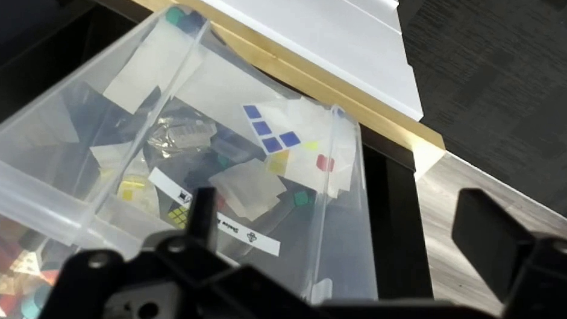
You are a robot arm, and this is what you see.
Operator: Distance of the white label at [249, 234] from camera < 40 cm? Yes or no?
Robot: Yes
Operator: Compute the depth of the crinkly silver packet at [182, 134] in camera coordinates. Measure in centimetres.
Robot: Around 32.0 cm
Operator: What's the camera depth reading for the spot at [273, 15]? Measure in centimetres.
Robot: Around 54.9 cm
